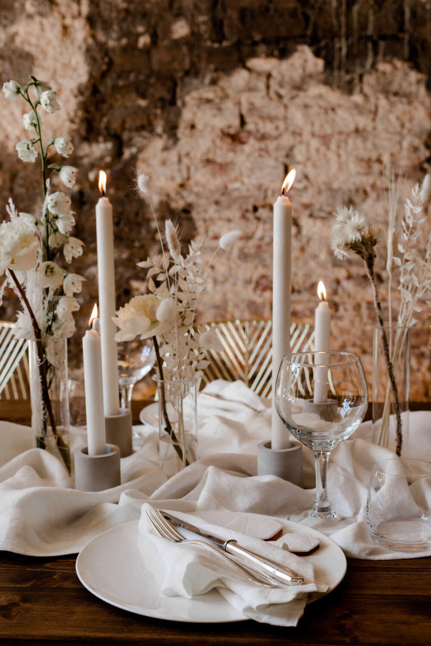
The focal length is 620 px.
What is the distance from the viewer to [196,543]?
0.65m

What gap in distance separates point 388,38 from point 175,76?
875 millimetres

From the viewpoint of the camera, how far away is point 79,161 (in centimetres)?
260

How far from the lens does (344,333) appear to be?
8.66 ft

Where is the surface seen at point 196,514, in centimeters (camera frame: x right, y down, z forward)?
(-2, 24, 76)

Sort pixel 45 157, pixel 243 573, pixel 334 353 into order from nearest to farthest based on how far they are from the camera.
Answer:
1. pixel 243 573
2. pixel 334 353
3. pixel 45 157

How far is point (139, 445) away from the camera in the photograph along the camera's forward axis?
108 cm

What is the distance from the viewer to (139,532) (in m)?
0.71

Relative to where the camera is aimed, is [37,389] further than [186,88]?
No

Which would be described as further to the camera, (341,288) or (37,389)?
(341,288)

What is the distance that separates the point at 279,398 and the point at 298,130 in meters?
2.05

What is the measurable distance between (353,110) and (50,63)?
1.27 meters

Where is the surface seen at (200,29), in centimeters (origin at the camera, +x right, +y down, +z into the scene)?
(-6, -121, 253)

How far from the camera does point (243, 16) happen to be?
2.51m

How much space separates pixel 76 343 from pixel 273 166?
1.13m

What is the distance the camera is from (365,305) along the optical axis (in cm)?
264

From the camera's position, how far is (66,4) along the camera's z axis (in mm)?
2527

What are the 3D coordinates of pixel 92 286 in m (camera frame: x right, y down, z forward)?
(-0.53, -0.16, 2.65)

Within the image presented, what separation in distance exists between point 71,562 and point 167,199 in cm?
209

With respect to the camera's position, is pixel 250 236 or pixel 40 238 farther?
pixel 250 236

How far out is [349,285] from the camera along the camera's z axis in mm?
2625

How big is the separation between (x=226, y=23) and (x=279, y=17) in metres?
0.22

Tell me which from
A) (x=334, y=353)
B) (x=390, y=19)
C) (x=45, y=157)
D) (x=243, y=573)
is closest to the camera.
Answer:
(x=243, y=573)
